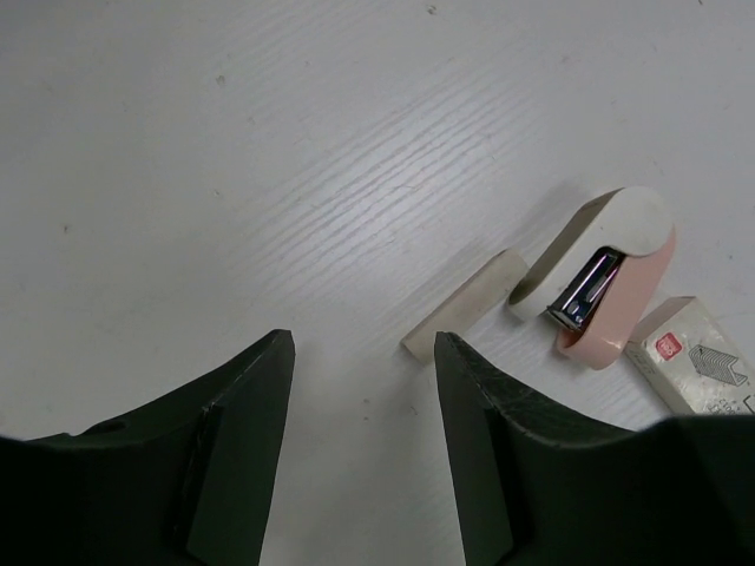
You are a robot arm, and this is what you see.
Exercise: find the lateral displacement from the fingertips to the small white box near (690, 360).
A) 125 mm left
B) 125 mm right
B)
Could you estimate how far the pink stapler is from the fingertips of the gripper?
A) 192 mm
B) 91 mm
B)
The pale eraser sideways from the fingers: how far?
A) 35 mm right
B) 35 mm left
A)
